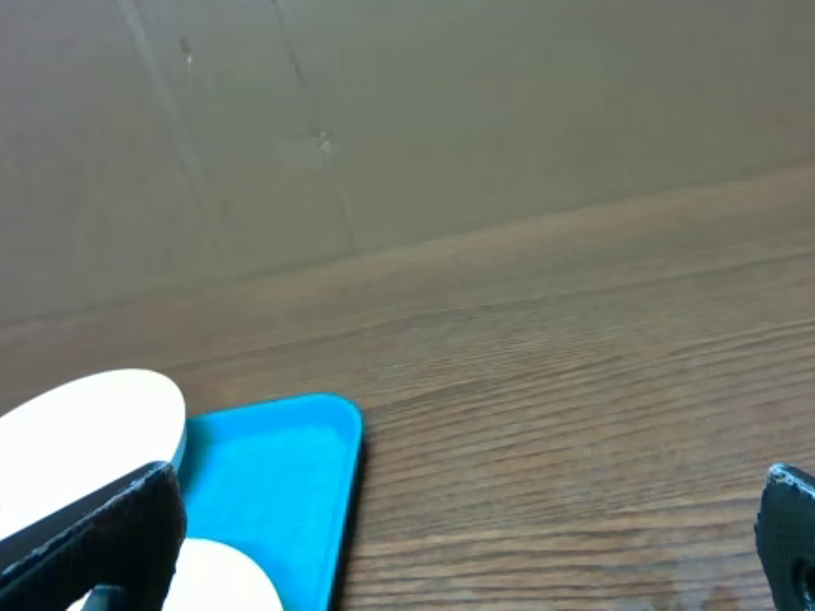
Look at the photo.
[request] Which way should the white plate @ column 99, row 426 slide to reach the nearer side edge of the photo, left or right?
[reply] Left.
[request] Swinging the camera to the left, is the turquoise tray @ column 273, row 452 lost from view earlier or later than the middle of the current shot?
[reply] Later.
